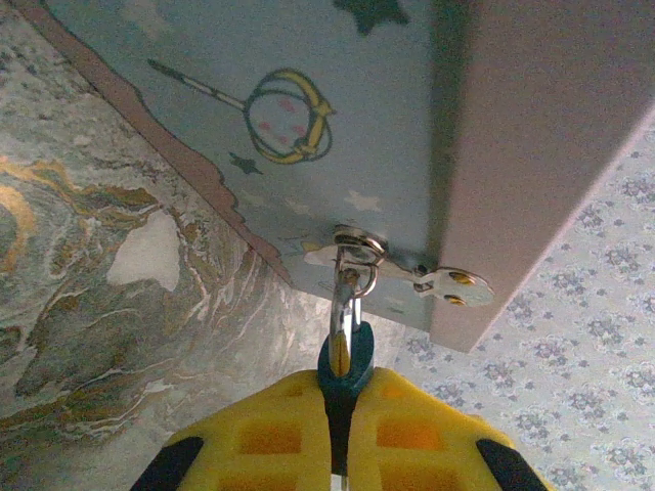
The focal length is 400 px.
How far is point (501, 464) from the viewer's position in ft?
0.182

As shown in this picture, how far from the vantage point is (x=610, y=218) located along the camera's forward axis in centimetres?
64.2

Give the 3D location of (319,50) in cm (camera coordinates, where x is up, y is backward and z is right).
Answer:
(2.2, -4.5, -0.1)

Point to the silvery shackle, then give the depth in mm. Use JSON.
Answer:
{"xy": [346, 302], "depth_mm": 81}

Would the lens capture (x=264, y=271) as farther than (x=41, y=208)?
Yes

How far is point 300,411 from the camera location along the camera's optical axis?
2.81 inches

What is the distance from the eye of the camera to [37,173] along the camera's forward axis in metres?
0.062

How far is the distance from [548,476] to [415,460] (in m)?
0.708

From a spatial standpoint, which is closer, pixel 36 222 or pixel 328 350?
pixel 36 222

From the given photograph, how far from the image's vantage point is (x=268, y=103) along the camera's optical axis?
0.183 ft

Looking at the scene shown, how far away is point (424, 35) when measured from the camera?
0.127 feet

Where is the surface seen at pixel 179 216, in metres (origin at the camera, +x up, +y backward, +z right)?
(0.007, -0.094, -0.036)

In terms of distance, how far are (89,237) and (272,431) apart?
0.048 metres

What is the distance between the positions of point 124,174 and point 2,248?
0.95 inches

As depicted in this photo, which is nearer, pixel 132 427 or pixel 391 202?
pixel 391 202

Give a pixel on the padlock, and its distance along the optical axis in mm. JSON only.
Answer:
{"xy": [345, 358], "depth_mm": 81}

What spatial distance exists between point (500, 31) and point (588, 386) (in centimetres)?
72.7

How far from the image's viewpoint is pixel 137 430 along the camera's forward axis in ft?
0.328

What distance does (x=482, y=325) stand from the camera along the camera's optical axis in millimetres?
120
